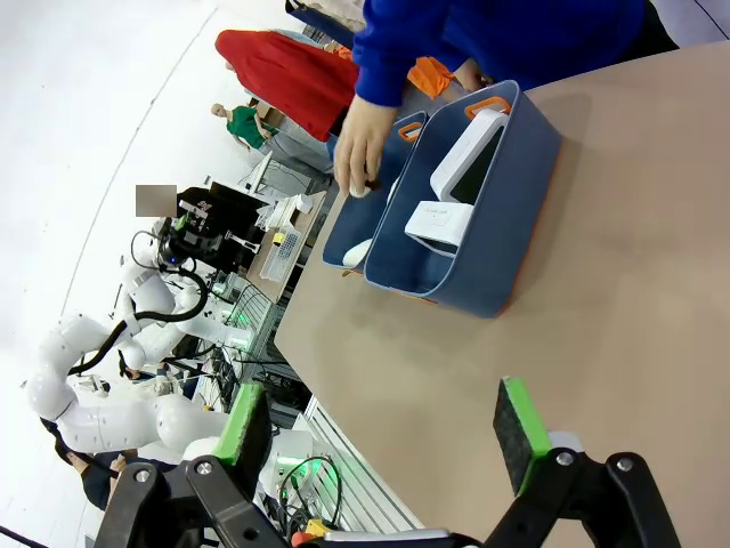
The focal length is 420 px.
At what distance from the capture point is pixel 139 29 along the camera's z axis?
3388 mm

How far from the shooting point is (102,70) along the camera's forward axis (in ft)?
10.553

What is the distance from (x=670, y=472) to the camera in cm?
22.7

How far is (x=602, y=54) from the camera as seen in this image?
1.613 ft

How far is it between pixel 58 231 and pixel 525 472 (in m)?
4.079

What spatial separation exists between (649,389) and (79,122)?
4402mm

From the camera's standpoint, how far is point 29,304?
289.4 centimetres

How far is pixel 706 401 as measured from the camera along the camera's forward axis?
221 millimetres

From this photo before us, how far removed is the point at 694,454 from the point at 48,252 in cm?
413.6

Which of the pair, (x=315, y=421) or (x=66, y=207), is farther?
(x=66, y=207)

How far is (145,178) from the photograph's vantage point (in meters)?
3.493

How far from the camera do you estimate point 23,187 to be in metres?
2.866

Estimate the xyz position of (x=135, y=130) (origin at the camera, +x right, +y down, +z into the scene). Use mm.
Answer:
(-2157, -1507, 3432)

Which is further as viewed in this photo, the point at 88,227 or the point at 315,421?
the point at 88,227

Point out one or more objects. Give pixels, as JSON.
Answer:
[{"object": "basket", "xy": [503, 246]}]

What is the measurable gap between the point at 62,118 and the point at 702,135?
14.620 ft

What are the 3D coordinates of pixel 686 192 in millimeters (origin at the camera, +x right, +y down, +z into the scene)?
(293, -85, 284)

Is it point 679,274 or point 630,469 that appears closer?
point 630,469
